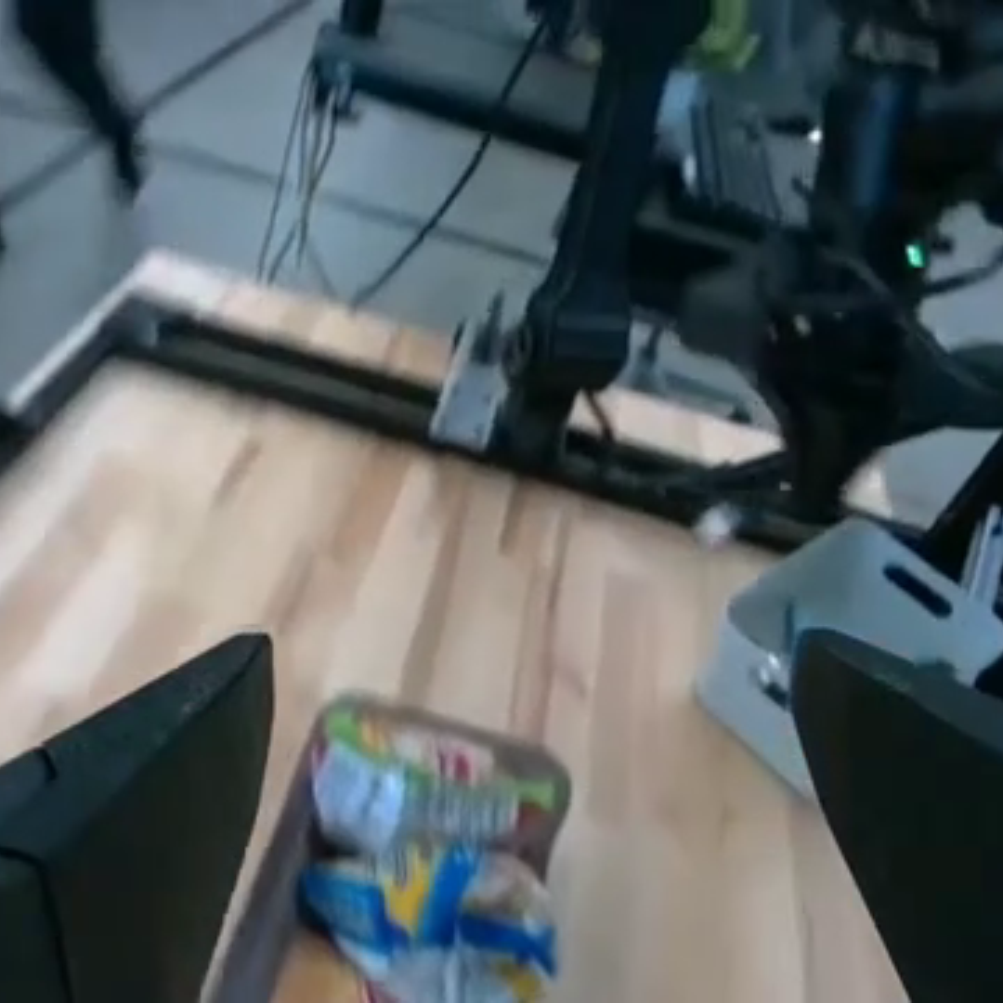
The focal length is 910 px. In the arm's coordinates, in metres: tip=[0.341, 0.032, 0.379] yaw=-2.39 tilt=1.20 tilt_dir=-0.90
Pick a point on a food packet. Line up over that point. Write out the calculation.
Food packet: pixel (436, 915)
Spot straight below the gripper: below the picture
Offset right in the picture ≈ 0.043 m
Offset up in the picture ≈ 0.103 m
Picture right, in the arm's axes = (cos(yaw), sin(yaw)) = (cos(-2.39), sin(-2.39)) = (-0.731, -0.683)
Picture up, in the arm's axes = (-sin(yaw), cos(yaw)) = (0.683, -0.731)
Move = offset right × picture right + offset up × picture up = 0.043 × (-0.731, -0.683) + 0.103 × (0.683, -0.731) = (0.039, -0.105) m
New position = tip + move = (0.341, 0.032) + (0.039, -0.105) = (0.380, -0.073) m
Length of the move = √(0.039² + (-0.105)²) = 0.112 m
Lined up before the move (within 0.02 m)? 0.112 ≥ 0.02, so no
